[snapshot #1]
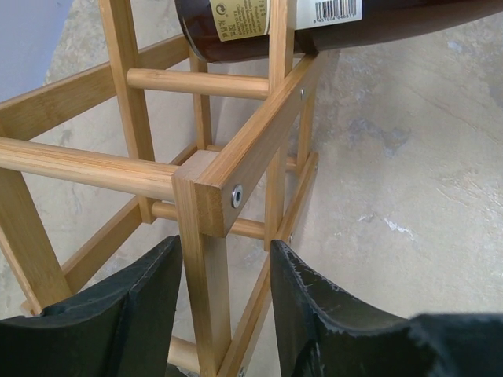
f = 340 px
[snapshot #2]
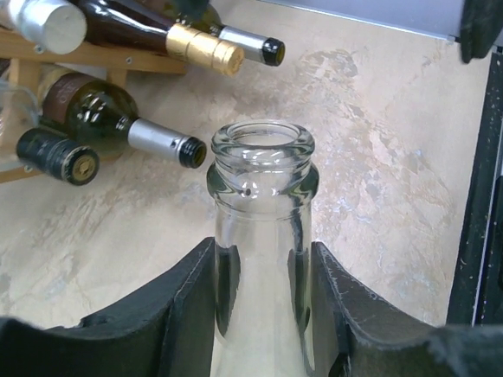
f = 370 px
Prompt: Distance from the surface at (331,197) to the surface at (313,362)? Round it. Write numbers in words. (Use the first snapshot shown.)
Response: Eleven inches.

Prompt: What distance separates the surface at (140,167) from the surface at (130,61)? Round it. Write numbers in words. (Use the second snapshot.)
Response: Five inches.

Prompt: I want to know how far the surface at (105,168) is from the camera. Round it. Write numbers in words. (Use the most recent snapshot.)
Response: Eighteen inches.

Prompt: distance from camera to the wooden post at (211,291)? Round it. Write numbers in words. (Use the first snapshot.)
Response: Five inches.

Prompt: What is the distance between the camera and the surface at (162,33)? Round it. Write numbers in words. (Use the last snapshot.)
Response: Thirteen inches.

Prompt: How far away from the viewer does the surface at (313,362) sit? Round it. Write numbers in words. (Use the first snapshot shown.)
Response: Three inches.

